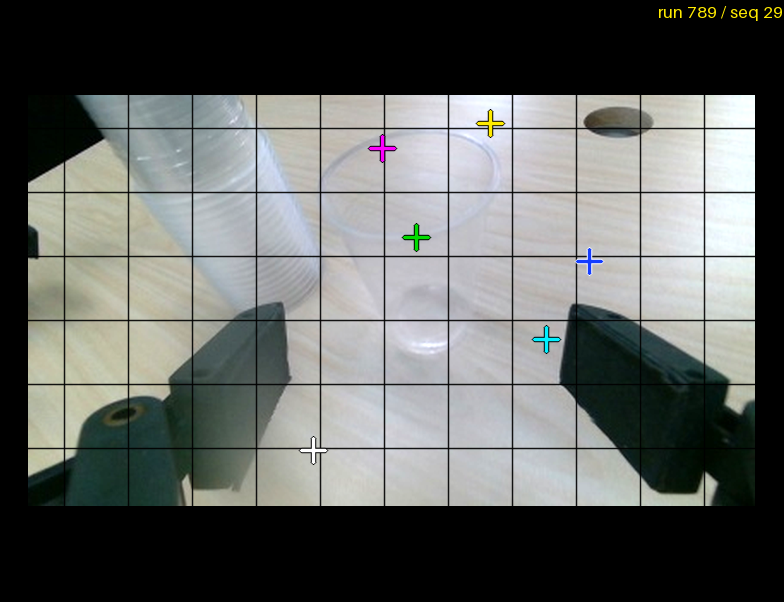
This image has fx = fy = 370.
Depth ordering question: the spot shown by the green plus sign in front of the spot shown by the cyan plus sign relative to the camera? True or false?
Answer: true
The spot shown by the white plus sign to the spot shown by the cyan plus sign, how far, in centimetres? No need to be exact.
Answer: 13
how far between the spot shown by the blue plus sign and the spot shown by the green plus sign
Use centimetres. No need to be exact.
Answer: 14
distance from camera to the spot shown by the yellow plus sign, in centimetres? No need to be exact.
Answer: 33
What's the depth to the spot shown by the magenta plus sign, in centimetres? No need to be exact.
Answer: 16
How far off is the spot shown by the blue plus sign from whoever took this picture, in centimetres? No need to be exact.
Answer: 22
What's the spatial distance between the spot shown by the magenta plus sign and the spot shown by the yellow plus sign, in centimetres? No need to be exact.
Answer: 22
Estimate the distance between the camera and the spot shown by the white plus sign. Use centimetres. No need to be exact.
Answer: 18
